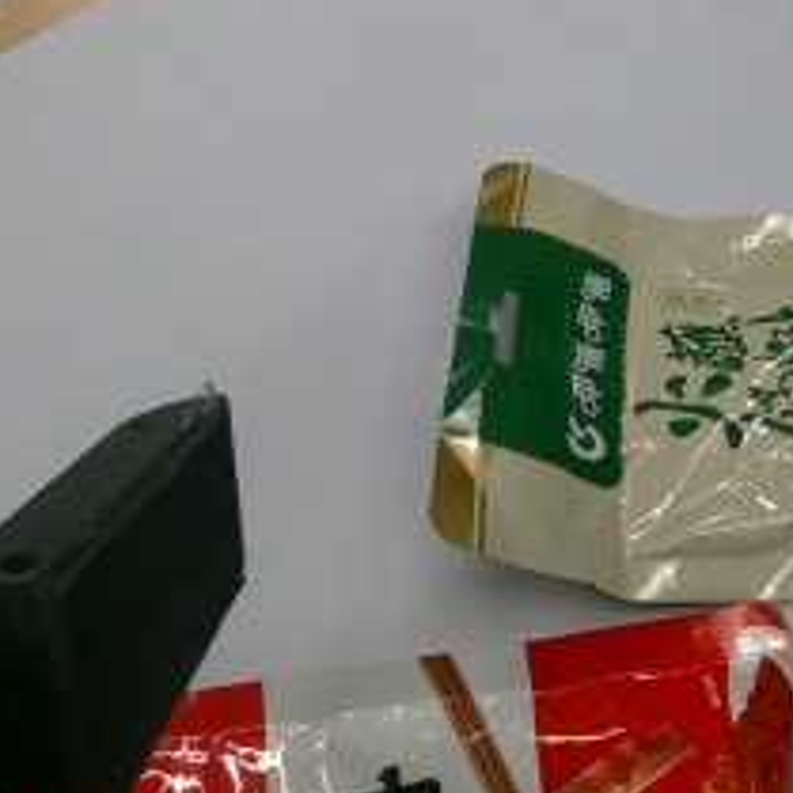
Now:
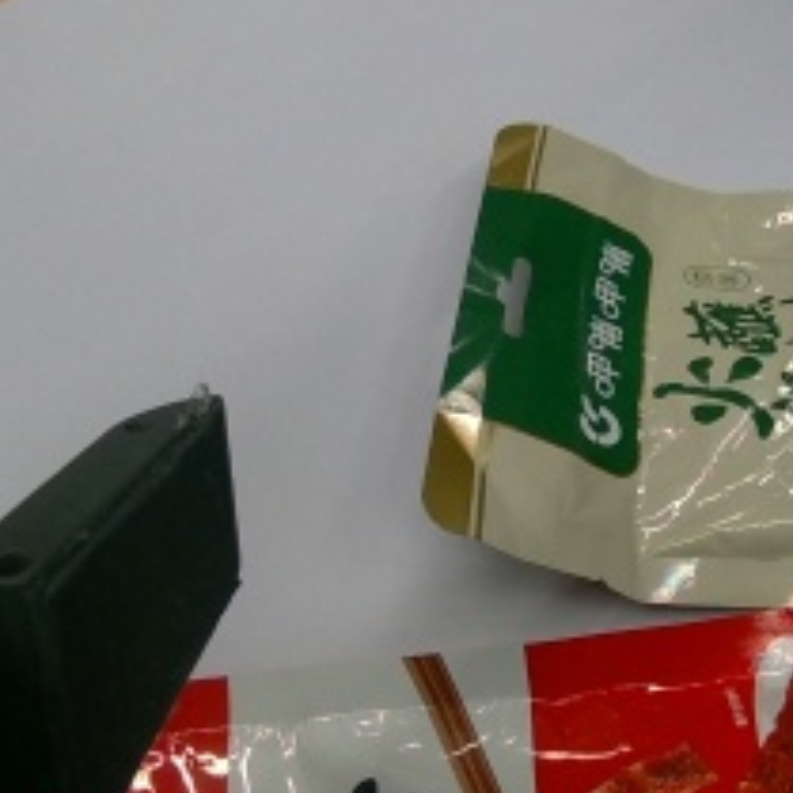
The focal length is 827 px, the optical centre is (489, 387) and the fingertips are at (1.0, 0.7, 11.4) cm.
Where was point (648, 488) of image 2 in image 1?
[631, 498]
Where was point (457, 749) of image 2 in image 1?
[469, 737]
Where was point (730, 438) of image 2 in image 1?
[704, 449]
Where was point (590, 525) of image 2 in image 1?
[579, 533]
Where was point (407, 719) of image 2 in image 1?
[424, 712]
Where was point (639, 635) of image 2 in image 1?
[626, 630]
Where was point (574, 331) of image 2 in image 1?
[560, 356]
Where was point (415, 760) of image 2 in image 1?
[433, 748]
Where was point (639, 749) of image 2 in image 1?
[629, 730]
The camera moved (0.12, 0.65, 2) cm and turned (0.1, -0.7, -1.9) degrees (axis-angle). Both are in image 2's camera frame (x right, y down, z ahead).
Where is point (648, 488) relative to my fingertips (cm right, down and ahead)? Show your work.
Match in image 1: (631, 498)
Lens distortion: small
Without the rotation = (631, 498) rotated by (-0.1, 0.7, 1.9) degrees = (638, 505)
Shift in y = 505 - 488 = 17 px
Pixels from centre = 505 - 387 = 118 px
Depth = (focal length * move down - pixels from centre * move ahead) / shift = (827 * 0.65 - 118 * 2) / 17 = (537.55 - 236) / 17 = 301.55 / 17 = 17.7 cm
Right of the camera = (x - centre x) * depth / focal length = (648 - 489) * 17.7 / 827 = 3.4 cm
Down from the camera = (y - centre y) * depth / focal length = (488 - 387) * 17.7 / 827 = 2.2 cm
Offset = (right, down, depth) - fingertips = (3.4, 2.2, 17.7) - (1.0, 0.7, 11.4) = (2.4, 1.5, 6.3) cm
Is that point where the fingertips would close? no
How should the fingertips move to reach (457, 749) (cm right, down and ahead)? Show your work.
Match in image 1: (469, 737)
Lens distortion: small, but the parallax is too slight for a reliable depth
Depth: about 14.8 cm
Right of the camera = (x - centre x) * depth / focal length = (457 - 489) * 14.8 / 827 = -0.6 cm
Down from the camera = (y - centre y) * depth / focal length = (749 - 387) * 14.8 / 827 = 6.5 cm
Offset = (right, down, depth) - fingertips = (-0.6, 6.5, 14.8) - (1.0, 0.7, 11.4) = (-1.6, 5.8, 3.4) cm
Is that point where the fingertips would close? no
